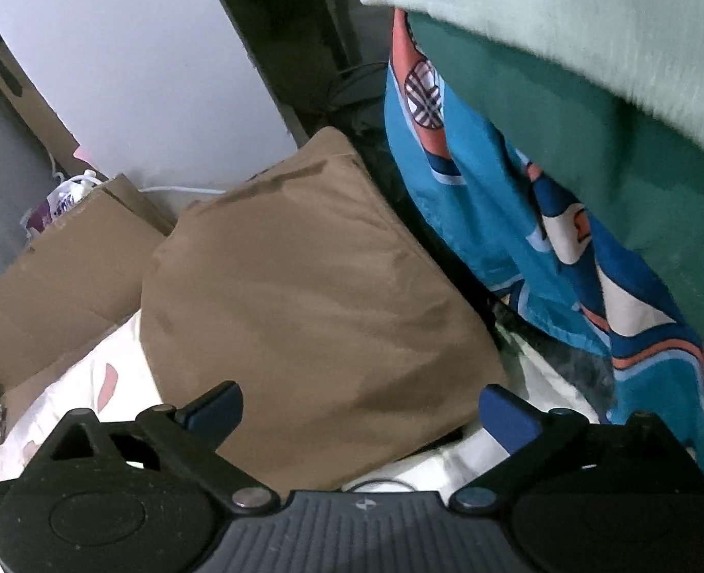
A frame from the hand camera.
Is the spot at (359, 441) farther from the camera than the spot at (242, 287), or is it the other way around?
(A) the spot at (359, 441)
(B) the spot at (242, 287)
(B) the spot at (242, 287)
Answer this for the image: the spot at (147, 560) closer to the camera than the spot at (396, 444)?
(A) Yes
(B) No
(A) Yes
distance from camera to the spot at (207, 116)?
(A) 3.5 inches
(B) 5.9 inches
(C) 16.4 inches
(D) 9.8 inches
(C) 16.4 inches
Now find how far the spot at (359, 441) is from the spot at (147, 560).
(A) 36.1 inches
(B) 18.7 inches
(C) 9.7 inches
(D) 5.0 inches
(C) 9.7 inches
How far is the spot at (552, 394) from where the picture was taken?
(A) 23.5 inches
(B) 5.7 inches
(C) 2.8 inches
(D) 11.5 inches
(D) 11.5 inches
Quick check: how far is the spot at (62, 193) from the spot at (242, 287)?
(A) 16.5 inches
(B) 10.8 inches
(A) 16.5 inches
